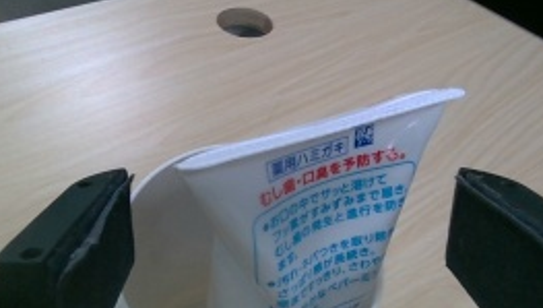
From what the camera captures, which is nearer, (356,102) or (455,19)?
(356,102)

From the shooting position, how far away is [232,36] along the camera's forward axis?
37.3 cm

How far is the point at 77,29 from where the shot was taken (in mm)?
345

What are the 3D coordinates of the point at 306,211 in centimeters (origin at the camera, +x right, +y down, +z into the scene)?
(0.7, 1.2, 9.2)

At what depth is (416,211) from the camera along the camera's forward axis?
27.2cm

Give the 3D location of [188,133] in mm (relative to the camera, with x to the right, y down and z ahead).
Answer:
(-54, -13, 288)

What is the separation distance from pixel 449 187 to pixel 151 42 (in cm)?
24.1

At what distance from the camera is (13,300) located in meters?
0.061

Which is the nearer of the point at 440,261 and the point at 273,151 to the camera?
the point at 273,151

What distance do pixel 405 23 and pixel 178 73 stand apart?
0.230 meters

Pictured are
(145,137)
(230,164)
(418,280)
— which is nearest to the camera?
(230,164)

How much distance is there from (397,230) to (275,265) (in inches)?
7.22

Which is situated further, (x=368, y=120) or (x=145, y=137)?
(x=145, y=137)

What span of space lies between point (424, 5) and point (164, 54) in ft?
0.912

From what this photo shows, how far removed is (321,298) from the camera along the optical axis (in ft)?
0.331

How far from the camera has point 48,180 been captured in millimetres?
244

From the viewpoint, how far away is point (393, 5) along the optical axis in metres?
0.457

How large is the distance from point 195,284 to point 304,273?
0.097 metres

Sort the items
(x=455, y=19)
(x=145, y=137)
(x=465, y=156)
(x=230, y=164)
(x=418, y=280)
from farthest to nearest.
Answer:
(x=455, y=19)
(x=465, y=156)
(x=145, y=137)
(x=418, y=280)
(x=230, y=164)

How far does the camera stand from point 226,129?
0.972ft

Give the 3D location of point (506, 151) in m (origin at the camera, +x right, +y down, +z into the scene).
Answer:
(0.167, -0.001, 0.326)

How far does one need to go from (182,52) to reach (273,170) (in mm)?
283

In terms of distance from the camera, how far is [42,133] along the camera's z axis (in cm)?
26.7
